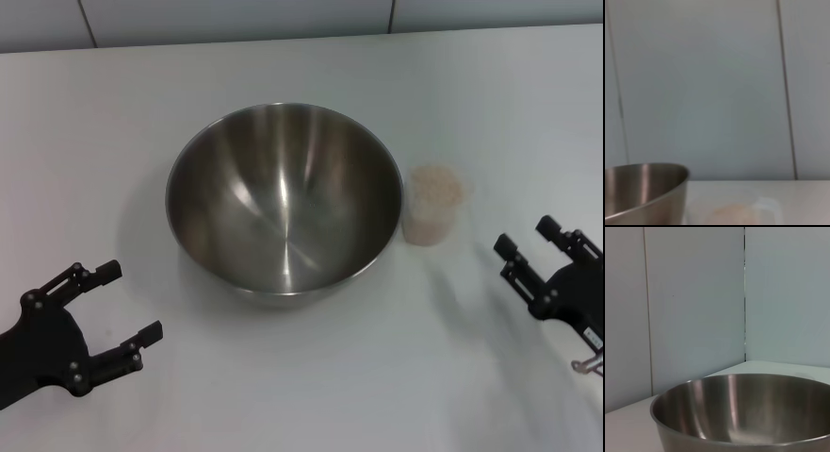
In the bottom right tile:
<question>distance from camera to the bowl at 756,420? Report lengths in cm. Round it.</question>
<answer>About 42cm</answer>
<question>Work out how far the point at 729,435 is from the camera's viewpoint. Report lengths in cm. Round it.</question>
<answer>About 41cm</answer>
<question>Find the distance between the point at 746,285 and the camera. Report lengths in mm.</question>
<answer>About 946mm</answer>
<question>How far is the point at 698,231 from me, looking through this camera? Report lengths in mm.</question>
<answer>About 753mm</answer>
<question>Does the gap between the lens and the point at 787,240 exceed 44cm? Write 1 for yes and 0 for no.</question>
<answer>1</answer>
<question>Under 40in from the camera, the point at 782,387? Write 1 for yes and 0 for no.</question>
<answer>1</answer>
